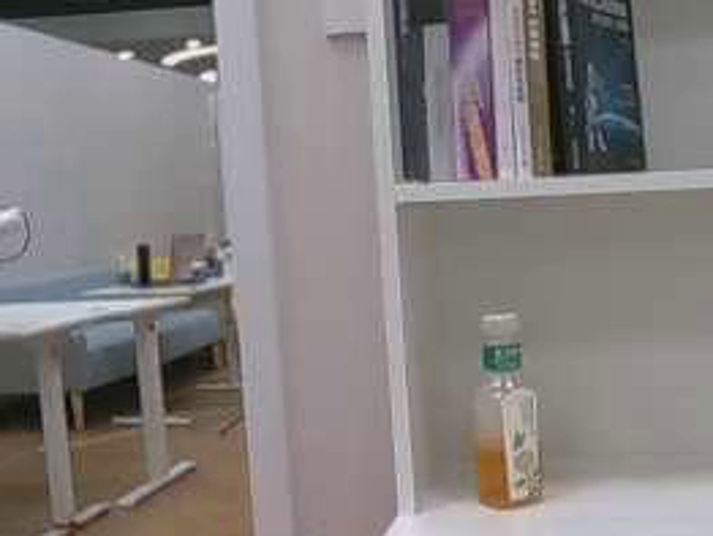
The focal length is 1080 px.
distance from pixel (436, 485) to the small bottle seen at (507, 417) (cm):
16.7
closer to viewer pixel (436, 485) vs pixel (284, 455):
pixel (436, 485)
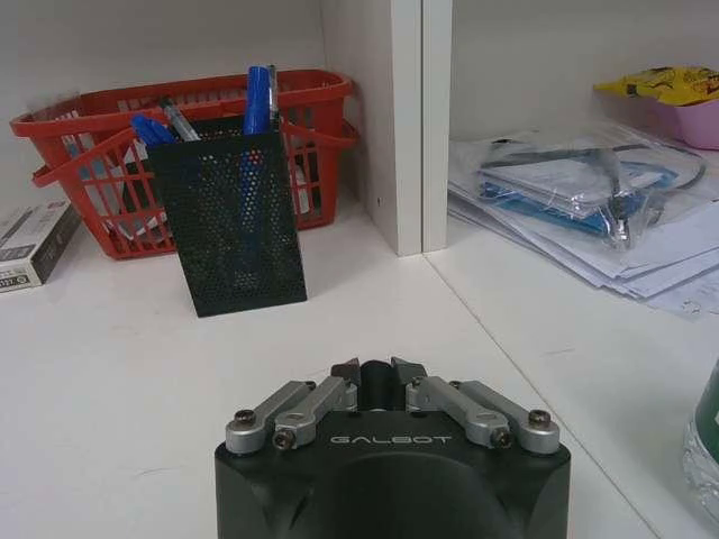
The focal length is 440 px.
distance from pixel (301, 323) to pixel (171, 161) (cm):
11.8
closer to viewer pixel (111, 310) vs pixel (200, 57):
pixel (111, 310)
